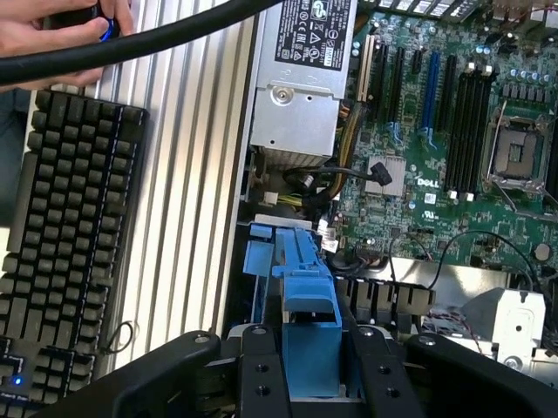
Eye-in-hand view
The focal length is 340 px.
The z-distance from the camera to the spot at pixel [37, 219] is 387mm.
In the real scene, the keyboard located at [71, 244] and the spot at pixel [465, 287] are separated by 476mm, point to point.
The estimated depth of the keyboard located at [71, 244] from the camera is 387mm.
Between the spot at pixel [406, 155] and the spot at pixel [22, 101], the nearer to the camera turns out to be the spot at pixel [406, 155].
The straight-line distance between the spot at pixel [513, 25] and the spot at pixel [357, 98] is 208mm.
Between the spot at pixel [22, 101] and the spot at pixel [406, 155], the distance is 761mm.
